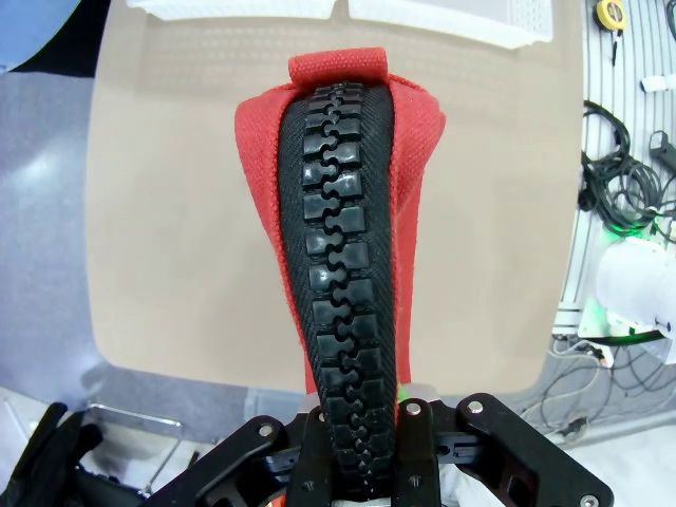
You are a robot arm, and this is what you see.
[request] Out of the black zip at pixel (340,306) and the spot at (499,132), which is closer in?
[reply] The closer one is the black zip at pixel (340,306).
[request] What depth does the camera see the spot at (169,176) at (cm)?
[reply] Somewhere near 39 cm.
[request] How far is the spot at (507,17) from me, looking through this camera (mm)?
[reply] About 359 mm from the camera.
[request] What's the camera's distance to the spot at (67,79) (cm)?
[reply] That's 115 cm.
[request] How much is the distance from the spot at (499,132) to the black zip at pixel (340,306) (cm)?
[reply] Around 39 cm.
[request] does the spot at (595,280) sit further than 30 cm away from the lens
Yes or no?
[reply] yes
